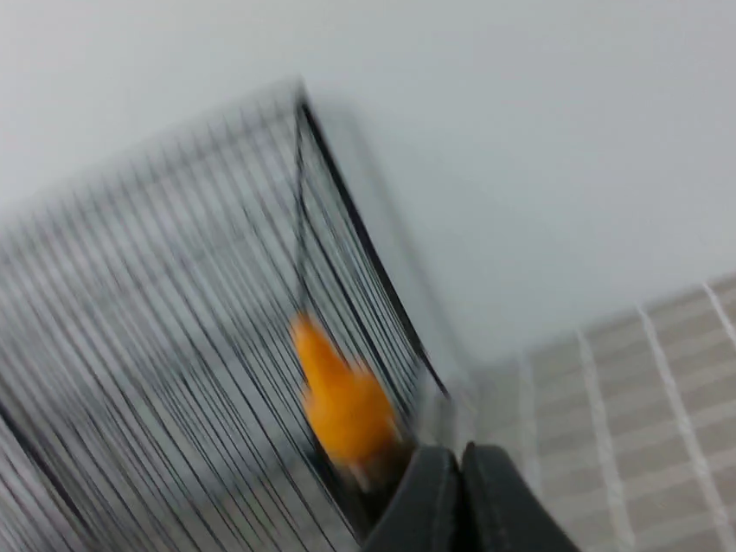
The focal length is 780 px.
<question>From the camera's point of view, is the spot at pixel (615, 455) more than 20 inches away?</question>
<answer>No.</answer>
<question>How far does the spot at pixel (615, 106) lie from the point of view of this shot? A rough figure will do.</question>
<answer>21 inches.</answer>
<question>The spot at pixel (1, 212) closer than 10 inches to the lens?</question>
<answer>No.</answer>
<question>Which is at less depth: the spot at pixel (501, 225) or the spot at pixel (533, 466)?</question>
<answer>The spot at pixel (533, 466).</answer>
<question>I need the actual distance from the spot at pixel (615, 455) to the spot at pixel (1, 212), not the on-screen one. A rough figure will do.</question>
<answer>20 inches.</answer>
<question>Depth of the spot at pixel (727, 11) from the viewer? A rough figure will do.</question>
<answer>19 inches.</answer>
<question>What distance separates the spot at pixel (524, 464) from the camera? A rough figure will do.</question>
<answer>17 inches.</answer>
